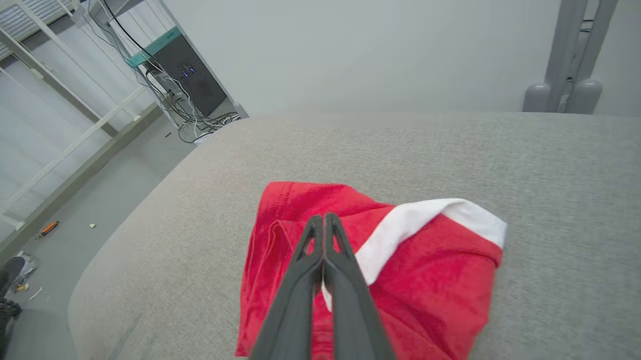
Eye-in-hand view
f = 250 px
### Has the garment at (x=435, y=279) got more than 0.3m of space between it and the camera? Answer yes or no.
no

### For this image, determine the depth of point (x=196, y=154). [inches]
around 21in

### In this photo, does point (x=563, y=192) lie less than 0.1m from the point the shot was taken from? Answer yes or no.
no

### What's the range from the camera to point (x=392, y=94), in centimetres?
around 61cm

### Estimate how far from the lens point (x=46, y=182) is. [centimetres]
around 160cm

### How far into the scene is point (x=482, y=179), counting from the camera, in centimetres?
around 23cm

